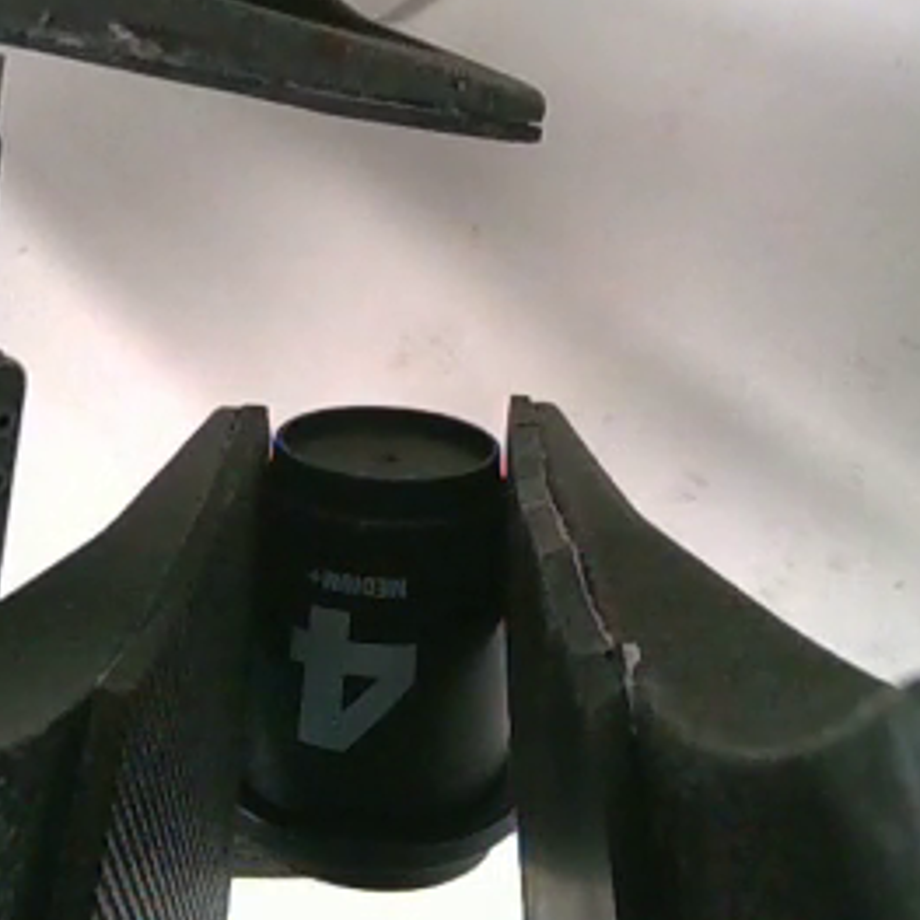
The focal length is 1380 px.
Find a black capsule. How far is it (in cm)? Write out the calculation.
Location: (379, 659)
Endpoints: (377, 411), (377, 886)
Size in the image = 886 - 411 = 475 px
True size ≈ 4.5 cm
Depth = focal length * true size / size in the image = 1380 * 4.5 / 475 = 13.1 cm
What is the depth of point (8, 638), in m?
0.085
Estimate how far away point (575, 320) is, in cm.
34.2
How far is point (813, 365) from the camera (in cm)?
29.9
